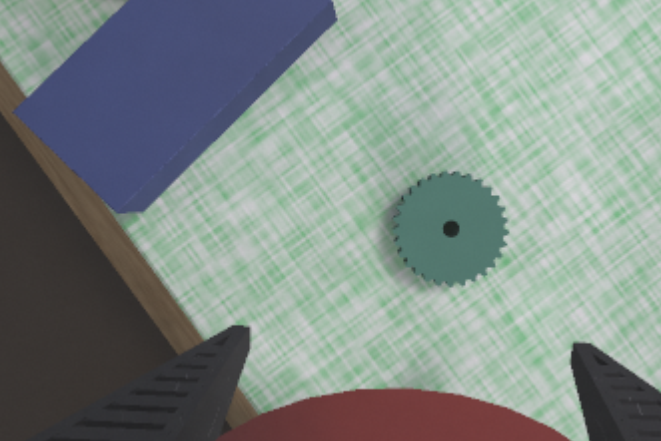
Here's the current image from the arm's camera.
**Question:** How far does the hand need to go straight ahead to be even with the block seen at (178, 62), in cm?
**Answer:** 9.4 cm

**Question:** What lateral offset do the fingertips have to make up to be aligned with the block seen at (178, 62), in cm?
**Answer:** 8.5 cm left

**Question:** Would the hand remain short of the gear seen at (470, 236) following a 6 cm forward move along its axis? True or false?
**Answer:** true

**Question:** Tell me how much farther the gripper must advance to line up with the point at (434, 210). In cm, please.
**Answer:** 8.6 cm

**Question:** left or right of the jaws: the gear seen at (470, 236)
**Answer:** right

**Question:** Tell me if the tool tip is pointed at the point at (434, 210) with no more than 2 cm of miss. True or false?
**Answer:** true

